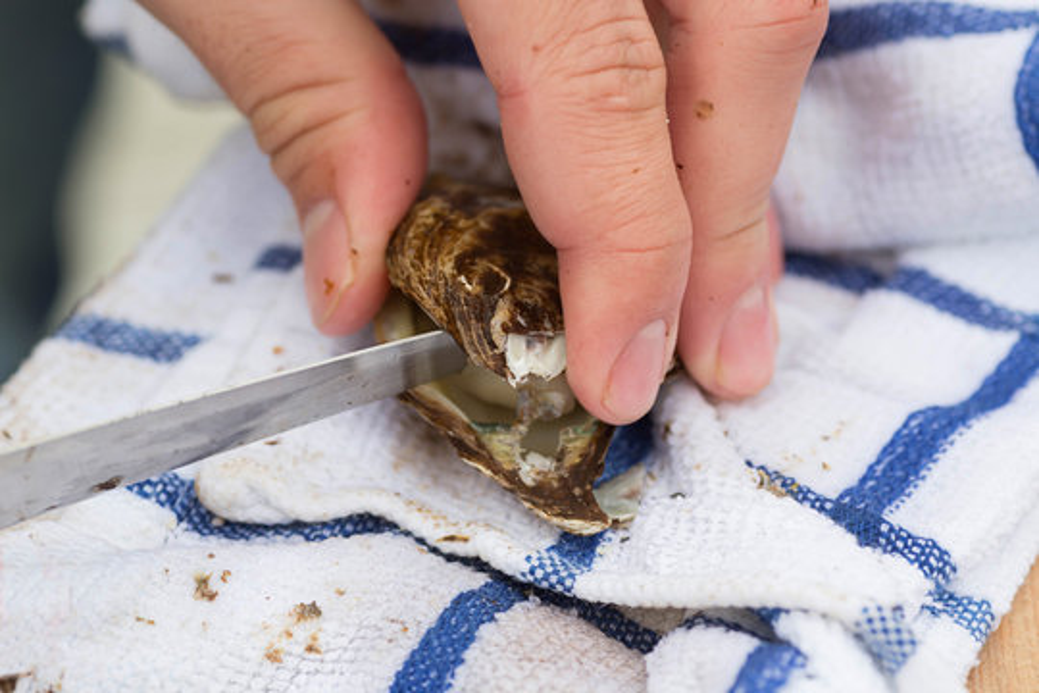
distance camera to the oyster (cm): 22
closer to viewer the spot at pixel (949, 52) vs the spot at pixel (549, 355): spot at pixel (549, 355)
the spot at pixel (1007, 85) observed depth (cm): 26
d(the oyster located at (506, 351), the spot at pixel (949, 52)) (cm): 10
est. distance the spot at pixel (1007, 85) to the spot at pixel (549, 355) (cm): 10
